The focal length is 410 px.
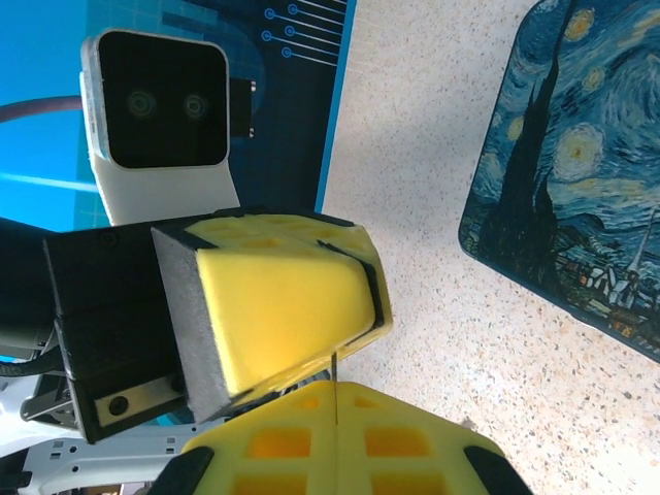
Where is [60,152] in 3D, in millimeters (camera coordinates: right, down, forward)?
(-437, -161, 645)

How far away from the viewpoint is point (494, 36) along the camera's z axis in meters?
0.33

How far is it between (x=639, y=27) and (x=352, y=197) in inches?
17.91

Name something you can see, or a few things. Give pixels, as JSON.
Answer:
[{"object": "key", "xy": [334, 369]}]

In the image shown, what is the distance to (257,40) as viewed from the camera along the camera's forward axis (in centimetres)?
70.4

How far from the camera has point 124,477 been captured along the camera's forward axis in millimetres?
402

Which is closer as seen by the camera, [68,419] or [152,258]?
[152,258]

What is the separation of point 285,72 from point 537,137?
637 mm

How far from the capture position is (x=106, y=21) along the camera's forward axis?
630mm

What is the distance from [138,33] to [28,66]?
0.67m

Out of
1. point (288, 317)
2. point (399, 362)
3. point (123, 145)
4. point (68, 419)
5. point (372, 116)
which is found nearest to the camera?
point (288, 317)

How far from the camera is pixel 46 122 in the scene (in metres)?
0.63

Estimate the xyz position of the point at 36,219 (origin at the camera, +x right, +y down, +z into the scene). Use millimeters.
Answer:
(-482, -53, 653)

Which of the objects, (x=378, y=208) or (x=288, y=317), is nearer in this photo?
(x=288, y=317)

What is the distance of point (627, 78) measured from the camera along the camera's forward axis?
14.6cm

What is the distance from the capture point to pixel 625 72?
14.7 cm

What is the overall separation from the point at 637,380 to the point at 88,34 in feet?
2.61

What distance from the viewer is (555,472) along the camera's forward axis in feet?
0.78
